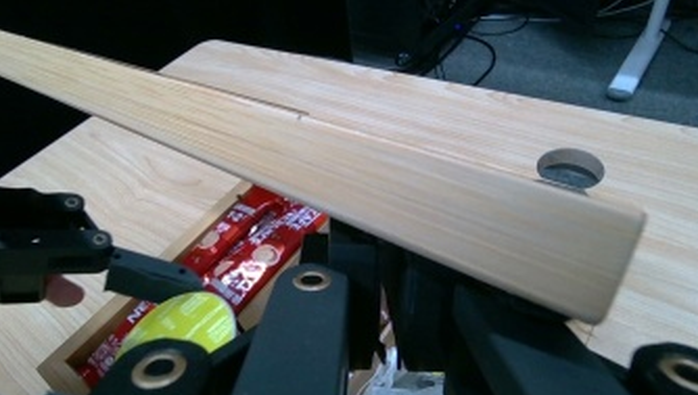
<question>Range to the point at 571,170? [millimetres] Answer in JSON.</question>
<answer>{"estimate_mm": 377}</answer>
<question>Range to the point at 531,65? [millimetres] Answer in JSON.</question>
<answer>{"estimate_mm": 1598}</answer>
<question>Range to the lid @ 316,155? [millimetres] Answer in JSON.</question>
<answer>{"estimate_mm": 73}</answer>
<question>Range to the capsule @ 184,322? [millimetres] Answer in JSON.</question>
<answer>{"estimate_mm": 184}</answer>
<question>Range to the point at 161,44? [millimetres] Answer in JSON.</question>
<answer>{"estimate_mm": 1051}</answer>
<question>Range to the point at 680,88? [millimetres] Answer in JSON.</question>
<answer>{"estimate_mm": 1375}</answer>
